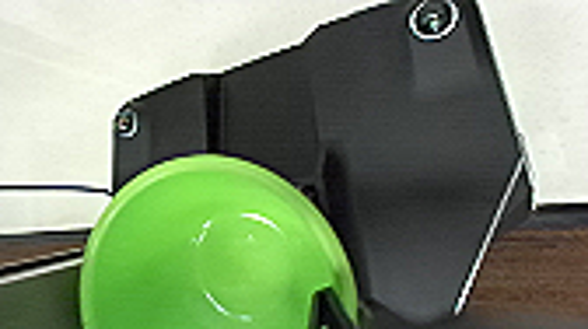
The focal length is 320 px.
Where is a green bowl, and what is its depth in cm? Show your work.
Position in the image: (211, 250)
Edges: (89, 241), (337, 241)
Apparent size = 337 − 89 = 248 px
Actual size ≈ 12.5 cm
Distance = focal length × actual size ÷ apparent size = 320 × 12.5 ÷ 248 = 16.1 cm
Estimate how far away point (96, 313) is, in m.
0.157
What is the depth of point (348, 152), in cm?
41.1
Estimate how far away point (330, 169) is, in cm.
41.1
